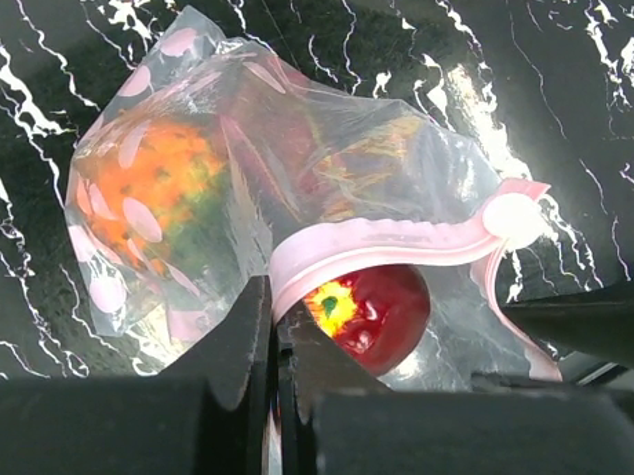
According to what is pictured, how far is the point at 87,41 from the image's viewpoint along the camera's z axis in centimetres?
38.3

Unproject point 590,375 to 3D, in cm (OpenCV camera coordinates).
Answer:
(23.6, 11.9, 48.2)

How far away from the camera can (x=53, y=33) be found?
378mm

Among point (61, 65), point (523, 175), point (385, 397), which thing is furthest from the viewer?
point (523, 175)

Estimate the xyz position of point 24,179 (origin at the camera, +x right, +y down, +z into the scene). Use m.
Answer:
(-0.220, -0.044, 0.388)

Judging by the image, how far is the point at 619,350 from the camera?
203 millimetres

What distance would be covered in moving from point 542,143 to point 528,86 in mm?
49

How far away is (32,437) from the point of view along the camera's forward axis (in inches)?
1.24

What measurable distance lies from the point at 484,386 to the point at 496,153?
0.28 metres

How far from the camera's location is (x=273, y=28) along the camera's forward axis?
0.41 metres

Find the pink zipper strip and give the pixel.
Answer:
(392, 251)

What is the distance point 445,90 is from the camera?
435 millimetres

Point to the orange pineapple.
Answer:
(150, 182)

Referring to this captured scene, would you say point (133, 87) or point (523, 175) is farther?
point (523, 175)

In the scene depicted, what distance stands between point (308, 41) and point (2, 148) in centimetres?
24.4

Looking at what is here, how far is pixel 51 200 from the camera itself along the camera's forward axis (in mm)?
393

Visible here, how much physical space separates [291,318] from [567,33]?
17.12 inches

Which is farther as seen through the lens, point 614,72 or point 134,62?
point 614,72

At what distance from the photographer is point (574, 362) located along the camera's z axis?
0.48 metres
